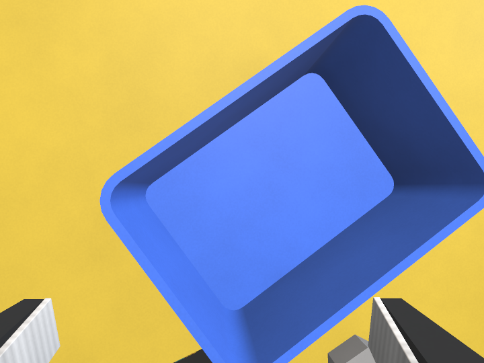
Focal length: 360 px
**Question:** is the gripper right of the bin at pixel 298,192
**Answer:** No

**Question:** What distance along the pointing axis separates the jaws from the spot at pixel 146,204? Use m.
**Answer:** About 0.055 meters.

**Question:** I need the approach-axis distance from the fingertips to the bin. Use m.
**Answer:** About 0.066 meters along the axis.

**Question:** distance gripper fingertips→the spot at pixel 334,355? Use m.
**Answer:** I estimate 0.083 meters.

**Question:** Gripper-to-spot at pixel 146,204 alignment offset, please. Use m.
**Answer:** You'd go 0.032 meters to the left and 0.014 meters up.

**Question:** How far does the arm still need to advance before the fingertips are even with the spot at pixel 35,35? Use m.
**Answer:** That'd be 0.077 meters.

